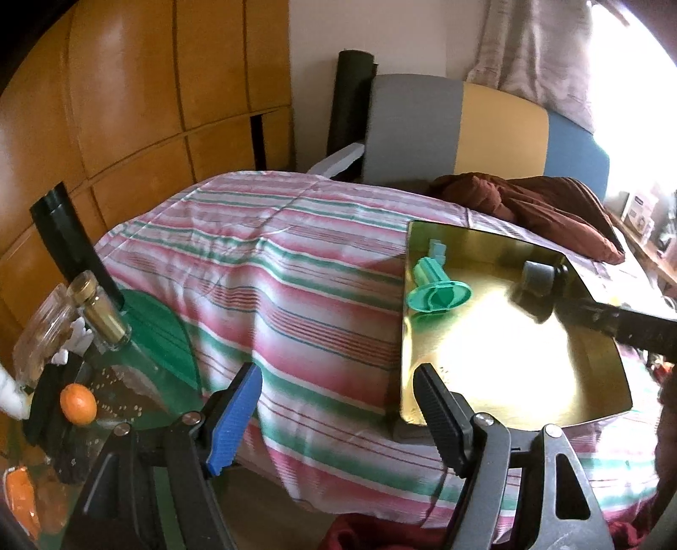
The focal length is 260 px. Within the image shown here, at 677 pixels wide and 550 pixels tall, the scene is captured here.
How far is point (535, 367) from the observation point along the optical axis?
223 millimetres

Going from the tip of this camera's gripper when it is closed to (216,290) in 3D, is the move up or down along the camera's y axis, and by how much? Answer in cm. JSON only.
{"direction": "up", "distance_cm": 4.3}

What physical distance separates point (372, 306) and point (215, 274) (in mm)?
227

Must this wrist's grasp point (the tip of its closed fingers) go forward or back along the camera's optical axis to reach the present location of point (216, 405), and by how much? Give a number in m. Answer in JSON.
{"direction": "back", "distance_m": 0.050}

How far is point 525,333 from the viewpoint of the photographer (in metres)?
0.259

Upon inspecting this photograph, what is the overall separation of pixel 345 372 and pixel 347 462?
8.7 cm

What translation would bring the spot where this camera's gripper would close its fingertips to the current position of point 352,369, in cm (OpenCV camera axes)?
(1.6, 3.5, 11.1)

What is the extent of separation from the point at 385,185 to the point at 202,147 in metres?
0.760

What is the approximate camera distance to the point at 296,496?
0.168 m

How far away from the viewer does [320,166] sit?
737 millimetres

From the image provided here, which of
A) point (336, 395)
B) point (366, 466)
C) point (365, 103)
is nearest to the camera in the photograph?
point (366, 466)

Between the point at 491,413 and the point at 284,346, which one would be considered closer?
the point at 491,413

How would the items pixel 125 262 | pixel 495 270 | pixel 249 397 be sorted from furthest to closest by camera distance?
pixel 125 262 → pixel 495 270 → pixel 249 397

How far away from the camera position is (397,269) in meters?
0.350

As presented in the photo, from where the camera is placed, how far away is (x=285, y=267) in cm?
36.0

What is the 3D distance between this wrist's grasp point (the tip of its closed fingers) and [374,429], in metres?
0.107

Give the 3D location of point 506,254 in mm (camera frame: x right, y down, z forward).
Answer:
(260, -64, 333)

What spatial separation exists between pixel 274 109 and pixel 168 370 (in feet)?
4.285

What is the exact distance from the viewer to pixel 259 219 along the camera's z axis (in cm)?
45.9

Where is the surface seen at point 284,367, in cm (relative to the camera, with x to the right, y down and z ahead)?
(-5.0, 7.0, 24.3)

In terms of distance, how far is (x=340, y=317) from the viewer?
29.1cm

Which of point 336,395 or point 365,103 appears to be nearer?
point 336,395

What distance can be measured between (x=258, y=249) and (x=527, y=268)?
0.396 meters

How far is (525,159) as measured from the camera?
71.5 cm

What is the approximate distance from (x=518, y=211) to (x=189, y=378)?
0.664 metres

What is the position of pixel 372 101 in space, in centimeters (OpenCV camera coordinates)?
(15.0, -80.9, 85.3)

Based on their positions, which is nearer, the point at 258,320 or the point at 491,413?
the point at 491,413
